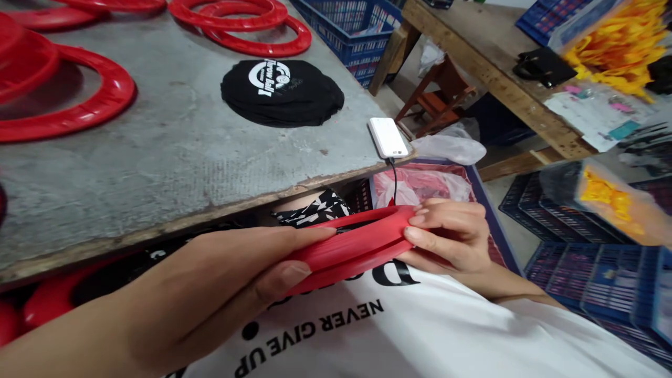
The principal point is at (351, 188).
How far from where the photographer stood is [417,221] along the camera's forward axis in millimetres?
143

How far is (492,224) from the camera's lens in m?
0.778

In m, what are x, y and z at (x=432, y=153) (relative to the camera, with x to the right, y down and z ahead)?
(0.405, -0.230, 0.827)

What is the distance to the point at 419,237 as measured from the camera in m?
0.129

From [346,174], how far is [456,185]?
74.4cm

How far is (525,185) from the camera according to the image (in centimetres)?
132.6

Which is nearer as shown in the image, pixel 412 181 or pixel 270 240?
pixel 270 240

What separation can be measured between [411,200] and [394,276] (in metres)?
0.685

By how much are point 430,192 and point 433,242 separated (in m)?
0.858

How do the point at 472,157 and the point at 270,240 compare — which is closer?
the point at 270,240

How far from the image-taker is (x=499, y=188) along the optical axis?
1426mm

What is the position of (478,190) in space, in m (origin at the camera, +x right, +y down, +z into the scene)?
(0.639, 0.009, 0.828)

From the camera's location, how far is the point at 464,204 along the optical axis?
150 mm

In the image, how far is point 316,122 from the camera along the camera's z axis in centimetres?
39.3

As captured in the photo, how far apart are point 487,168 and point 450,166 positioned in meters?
0.305

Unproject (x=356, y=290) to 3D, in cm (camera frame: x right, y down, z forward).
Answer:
(0.4, 12.7, 15.5)

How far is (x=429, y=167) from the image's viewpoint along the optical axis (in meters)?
0.893

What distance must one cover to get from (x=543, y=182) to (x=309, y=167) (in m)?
1.652

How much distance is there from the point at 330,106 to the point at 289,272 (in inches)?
17.71

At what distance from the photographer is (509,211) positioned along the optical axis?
4.240ft

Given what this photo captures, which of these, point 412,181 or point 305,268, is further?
point 412,181
